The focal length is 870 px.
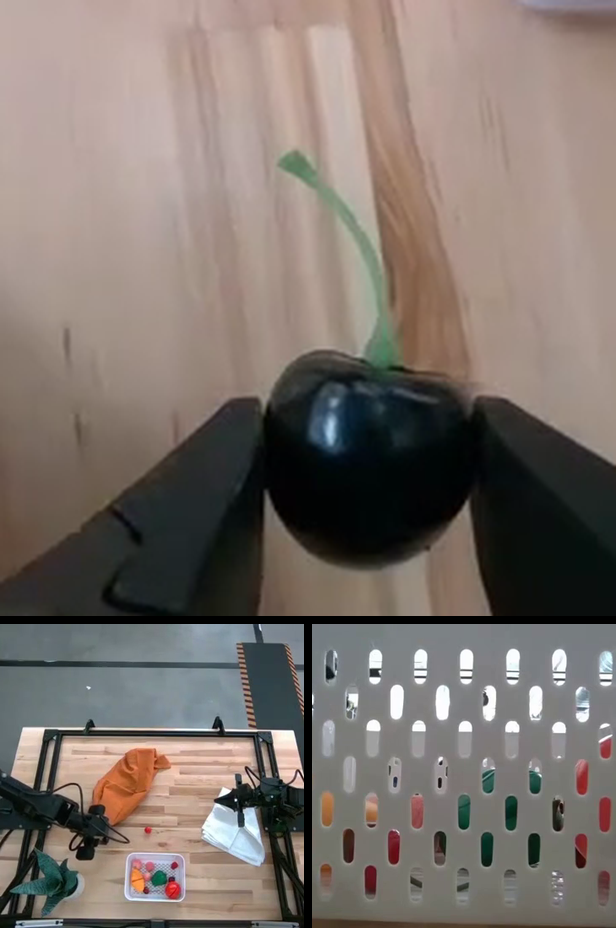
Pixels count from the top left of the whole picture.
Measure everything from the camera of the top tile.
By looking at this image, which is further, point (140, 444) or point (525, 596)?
point (140, 444)

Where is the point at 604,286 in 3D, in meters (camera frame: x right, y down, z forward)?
(0.063, -0.005, 0.186)

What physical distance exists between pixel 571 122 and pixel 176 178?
87 millimetres

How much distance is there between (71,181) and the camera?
0.569ft

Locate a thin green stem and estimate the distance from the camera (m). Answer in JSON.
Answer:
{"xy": [380, 337], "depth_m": 0.171}

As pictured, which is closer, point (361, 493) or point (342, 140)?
point (361, 493)

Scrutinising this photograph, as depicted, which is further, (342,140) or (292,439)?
(342,140)

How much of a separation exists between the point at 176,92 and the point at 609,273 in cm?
9.9

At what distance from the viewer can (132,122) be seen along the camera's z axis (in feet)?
0.58

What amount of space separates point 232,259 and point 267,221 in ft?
0.04

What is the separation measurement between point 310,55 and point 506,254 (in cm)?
6.0

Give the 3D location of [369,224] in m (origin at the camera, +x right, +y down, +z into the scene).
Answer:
(0.013, -0.017, 0.181)

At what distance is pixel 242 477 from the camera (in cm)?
8.2

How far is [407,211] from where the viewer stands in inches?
7.19

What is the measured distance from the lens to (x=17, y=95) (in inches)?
6.89

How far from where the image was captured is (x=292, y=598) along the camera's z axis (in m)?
0.17

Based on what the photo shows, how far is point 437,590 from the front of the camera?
0.558ft

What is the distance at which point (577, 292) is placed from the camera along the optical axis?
185 millimetres
